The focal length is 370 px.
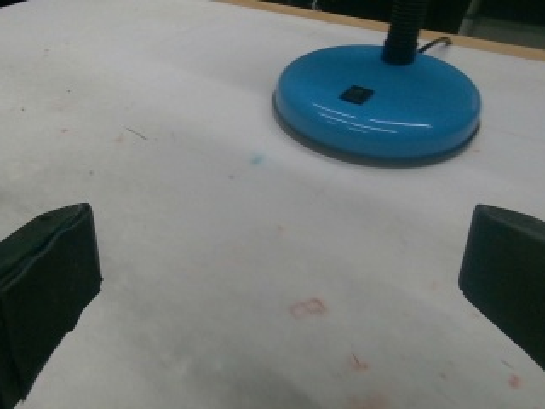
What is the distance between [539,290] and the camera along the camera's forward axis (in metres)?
0.074

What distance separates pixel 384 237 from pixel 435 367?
6.4 centimetres

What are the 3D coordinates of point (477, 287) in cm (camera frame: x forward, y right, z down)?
(8.6, 4.6, 1.9)

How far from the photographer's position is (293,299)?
157 millimetres

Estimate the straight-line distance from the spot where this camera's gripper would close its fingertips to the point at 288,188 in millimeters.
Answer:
101

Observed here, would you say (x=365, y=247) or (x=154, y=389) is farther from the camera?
(x=365, y=247)

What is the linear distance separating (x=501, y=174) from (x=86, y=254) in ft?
0.761

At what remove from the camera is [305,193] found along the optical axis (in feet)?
0.685

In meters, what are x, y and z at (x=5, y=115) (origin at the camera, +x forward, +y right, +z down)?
(0.263, -0.200, -0.067)

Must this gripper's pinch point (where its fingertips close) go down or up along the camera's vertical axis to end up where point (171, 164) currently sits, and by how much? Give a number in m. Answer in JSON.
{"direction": "up", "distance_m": 0.031}

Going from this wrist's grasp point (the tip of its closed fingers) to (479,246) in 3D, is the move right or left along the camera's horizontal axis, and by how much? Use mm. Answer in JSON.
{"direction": "right", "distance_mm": 45}

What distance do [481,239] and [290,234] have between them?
0.352ft

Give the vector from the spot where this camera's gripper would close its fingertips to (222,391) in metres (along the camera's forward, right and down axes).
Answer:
(0.016, -0.019, 0.059)

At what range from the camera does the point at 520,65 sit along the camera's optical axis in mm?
353

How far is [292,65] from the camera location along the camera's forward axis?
278mm

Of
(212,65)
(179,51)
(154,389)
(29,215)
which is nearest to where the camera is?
(154,389)

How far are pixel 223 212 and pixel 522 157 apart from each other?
0.191m

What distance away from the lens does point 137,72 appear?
0.322 metres

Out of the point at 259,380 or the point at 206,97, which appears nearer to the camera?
the point at 259,380

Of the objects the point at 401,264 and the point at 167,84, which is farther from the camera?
the point at 167,84

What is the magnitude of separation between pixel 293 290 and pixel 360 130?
109 mm

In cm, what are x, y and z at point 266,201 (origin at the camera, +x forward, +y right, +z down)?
(20.2, -0.4, -0.1)

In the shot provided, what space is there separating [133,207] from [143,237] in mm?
24

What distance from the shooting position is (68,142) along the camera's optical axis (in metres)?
0.239

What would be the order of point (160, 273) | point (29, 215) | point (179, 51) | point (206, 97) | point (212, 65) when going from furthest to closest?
point (179, 51) → point (212, 65) → point (206, 97) → point (29, 215) → point (160, 273)

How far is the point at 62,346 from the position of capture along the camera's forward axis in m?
0.137

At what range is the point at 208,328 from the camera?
0.146m
